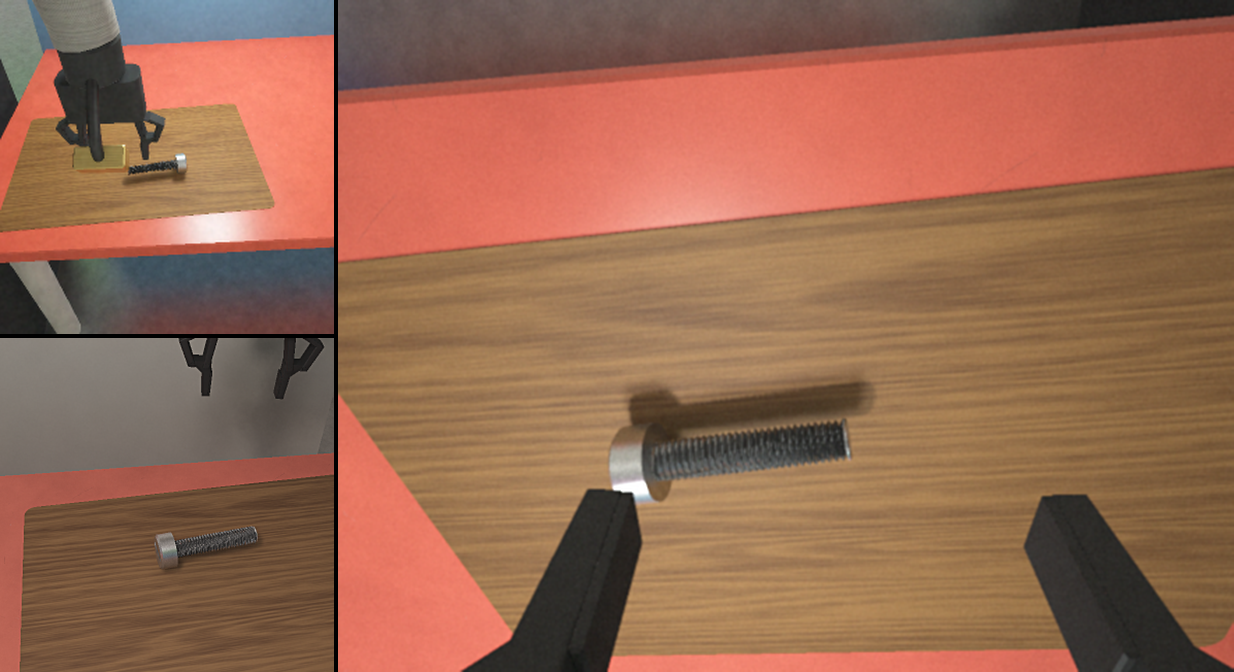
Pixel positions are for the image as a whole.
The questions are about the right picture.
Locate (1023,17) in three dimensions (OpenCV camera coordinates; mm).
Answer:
(426, -572, 978)

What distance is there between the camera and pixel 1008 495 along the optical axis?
29.3cm

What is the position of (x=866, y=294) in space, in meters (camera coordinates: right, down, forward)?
(0.034, -0.018, 0.231)

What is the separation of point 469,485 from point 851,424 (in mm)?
220

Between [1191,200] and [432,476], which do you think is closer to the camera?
[1191,200]

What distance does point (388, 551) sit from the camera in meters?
0.35

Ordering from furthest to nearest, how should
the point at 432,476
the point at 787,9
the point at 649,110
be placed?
the point at 787,9 → the point at 432,476 → the point at 649,110

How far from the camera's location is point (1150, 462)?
0.901 feet

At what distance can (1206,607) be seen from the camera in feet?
1.11

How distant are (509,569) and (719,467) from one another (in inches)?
7.86

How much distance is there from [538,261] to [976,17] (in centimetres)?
102.9

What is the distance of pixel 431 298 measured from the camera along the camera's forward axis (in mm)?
243

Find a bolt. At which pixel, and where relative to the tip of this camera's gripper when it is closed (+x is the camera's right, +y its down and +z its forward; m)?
(711, 456), offset (-0.044, 0.023, 0.155)

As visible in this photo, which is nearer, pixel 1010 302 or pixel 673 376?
pixel 1010 302

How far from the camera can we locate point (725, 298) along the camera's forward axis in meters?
0.24

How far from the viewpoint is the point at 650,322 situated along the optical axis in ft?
0.80

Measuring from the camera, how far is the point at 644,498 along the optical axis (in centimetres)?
25.2

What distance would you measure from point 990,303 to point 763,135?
0.12 meters
